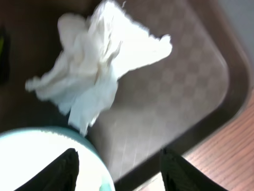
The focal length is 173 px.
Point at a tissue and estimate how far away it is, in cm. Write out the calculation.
Position in the image: (100, 63)
Edges: (57, 106), (130, 16)
Size in pixels = √((130 − 57)² + (106 − 16)²) = 116 px
Actual size ≈ 10.3 cm
Depth = focal length × actual size ÷ size in pixels = 173 × 10.3 ÷ 116 = 15.4 cm
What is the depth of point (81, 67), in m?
0.140
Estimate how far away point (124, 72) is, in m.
0.163
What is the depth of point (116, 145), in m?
0.177
